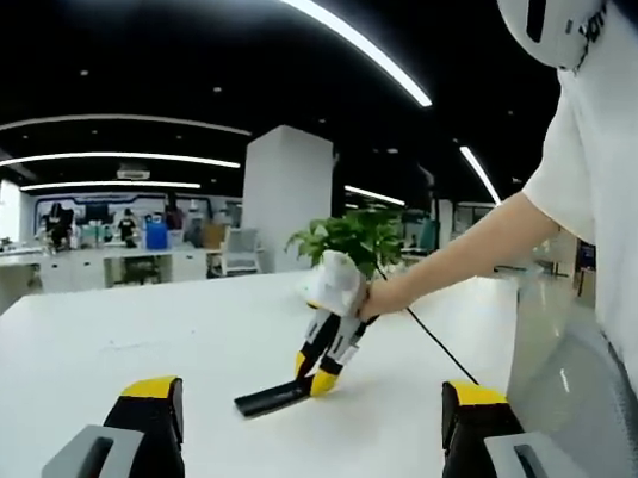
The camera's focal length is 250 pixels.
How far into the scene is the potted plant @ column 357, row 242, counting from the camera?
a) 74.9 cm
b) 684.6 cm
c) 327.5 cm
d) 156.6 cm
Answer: a) 74.9 cm
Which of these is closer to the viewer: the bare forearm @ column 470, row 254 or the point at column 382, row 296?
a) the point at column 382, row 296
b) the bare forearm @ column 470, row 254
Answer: b) the bare forearm @ column 470, row 254
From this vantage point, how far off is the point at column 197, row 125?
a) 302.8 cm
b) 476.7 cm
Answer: a) 302.8 cm
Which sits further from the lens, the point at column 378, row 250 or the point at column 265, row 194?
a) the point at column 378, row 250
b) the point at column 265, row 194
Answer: b) the point at column 265, row 194
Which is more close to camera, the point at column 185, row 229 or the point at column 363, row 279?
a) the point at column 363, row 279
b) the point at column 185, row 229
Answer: a) the point at column 363, row 279
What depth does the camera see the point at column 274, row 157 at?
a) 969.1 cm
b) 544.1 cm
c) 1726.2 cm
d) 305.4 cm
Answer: d) 305.4 cm
